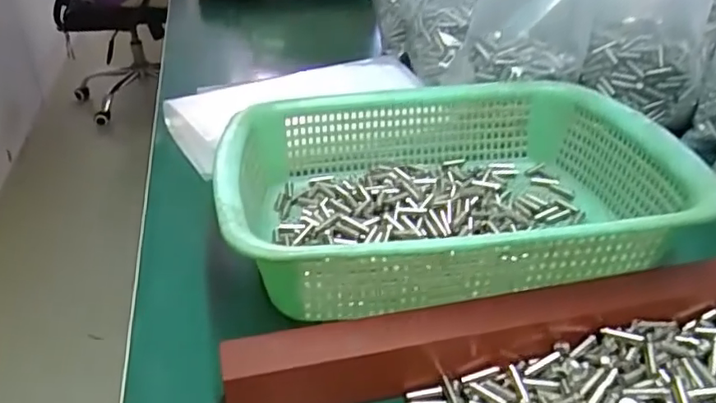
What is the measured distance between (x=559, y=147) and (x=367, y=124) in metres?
0.16

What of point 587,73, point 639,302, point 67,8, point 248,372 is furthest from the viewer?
point 67,8

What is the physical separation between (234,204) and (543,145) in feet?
0.97

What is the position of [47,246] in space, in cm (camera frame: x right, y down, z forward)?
(-98.9, 14.3, 182.8)

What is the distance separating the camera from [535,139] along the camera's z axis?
52.1 centimetres

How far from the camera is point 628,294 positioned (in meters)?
0.35

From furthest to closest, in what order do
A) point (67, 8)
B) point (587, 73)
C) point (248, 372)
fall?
point (67, 8), point (587, 73), point (248, 372)

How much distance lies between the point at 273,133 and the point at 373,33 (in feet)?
2.27

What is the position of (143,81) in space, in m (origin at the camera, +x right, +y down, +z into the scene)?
(-0.954, -0.536, 2.564)

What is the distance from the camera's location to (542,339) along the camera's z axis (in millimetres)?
341

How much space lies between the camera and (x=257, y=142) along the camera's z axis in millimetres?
478

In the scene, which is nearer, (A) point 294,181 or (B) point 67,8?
(A) point 294,181

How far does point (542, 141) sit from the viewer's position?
51.7cm

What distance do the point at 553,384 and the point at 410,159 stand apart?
24.0 centimetres

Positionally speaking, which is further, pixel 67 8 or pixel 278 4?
pixel 67 8

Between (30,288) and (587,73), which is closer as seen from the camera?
(587,73)

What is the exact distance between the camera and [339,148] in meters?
0.51

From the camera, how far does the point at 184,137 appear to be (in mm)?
584

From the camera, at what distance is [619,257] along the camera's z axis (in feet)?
1.16

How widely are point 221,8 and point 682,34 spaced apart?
74.1cm

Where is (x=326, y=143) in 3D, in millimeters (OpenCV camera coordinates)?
(-27, -49, 500)

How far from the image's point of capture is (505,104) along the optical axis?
1.669 feet

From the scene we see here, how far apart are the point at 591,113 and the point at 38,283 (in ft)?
5.71
